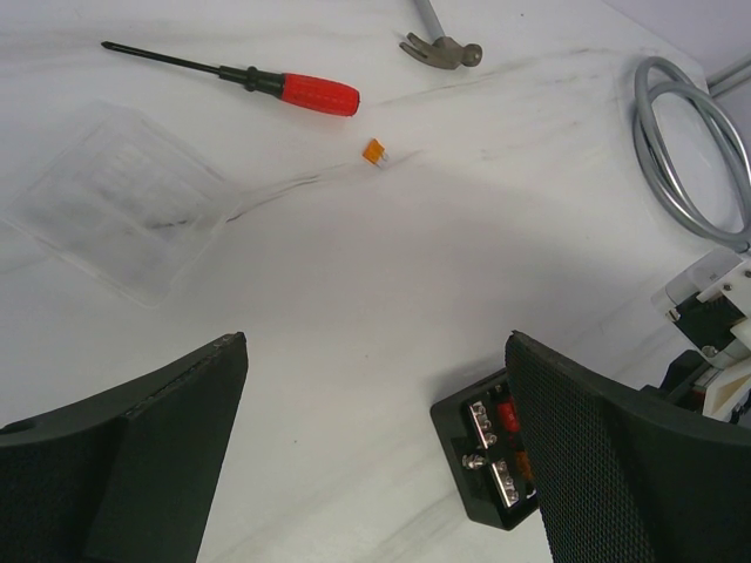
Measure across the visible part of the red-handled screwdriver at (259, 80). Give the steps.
Real span ≈ 16.5 cm
Opposite edges: (101, 43), (358, 104)
Span in the image = sqrt((358 - 101)^2 + (104 - 43)^2) = 264 px
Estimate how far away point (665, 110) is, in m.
0.625
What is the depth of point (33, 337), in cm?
22.4
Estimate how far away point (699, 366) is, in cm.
24.7
